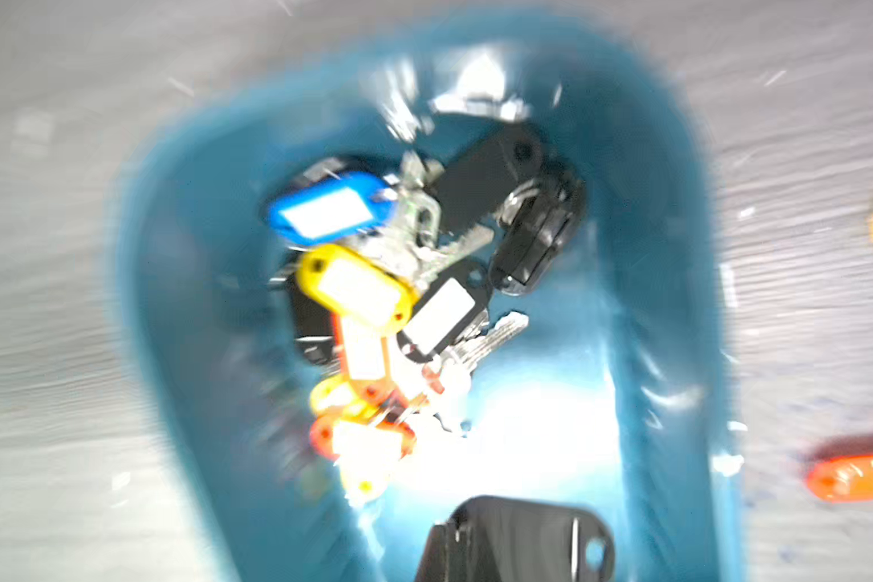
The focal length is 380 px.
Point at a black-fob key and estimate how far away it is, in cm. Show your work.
Position in the image: (457, 296)
Edges: (403, 352), (485, 268)
Apparent span = √((485 - 403)² + (352 - 268)²) = 117 px
Physical span ≈ 4.6 cm
Depth = focal length · physical span / apparent span = 380 · 4.6 / 117 = 14.9 cm
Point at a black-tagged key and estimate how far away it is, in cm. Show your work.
Position in the image: (548, 218)
Edges: (512, 218), (560, 250)
Apparent span = √((560 - 512)² + (250 - 218)²) = 58 px
Physical span ≈ 2.1 cm
Depth = focal length · physical span / apparent span = 380 · 2.1 / 58 = 13.8 cm
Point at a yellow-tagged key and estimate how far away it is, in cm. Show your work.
Position in the image: (339, 277)
Edges: (302, 258), (408, 320)
Apparent span = √((408 - 302)² + (320 - 258)²) = 123 px
Physical span ≈ 4.7 cm
Depth = focal length · physical span / apparent span = 380 · 4.7 / 123 = 14.5 cm
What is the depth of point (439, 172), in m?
0.14
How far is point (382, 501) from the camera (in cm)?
19.0
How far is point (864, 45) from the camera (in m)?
0.12
